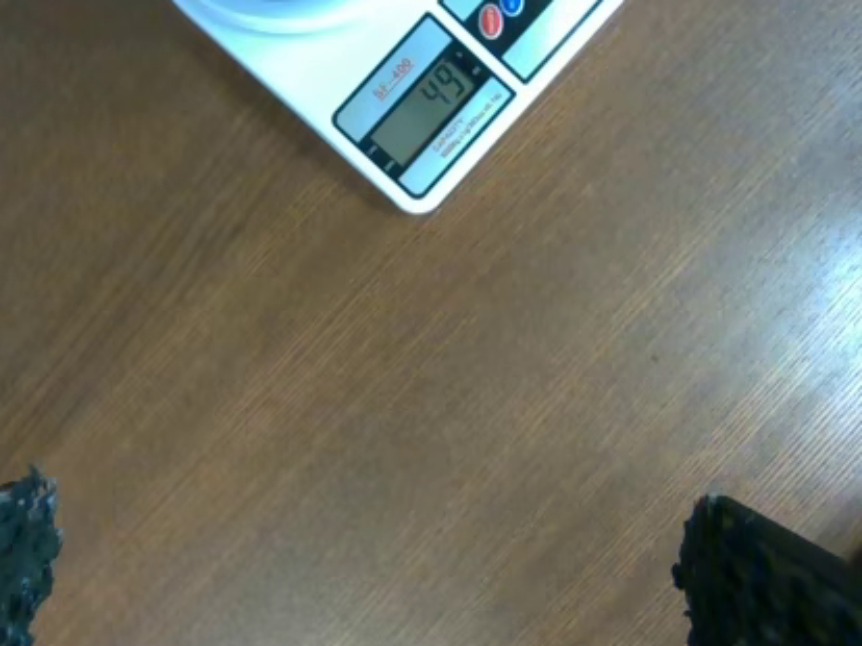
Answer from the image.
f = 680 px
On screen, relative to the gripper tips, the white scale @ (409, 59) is higher.
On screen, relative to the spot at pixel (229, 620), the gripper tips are higher.
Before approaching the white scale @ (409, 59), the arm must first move 0.013 m right and 0.030 m up.
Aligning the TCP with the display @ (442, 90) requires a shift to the right.
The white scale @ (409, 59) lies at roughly 0.309 m from the camera.
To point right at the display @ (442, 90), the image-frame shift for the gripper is up.
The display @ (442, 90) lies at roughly 0.310 m from the camera.
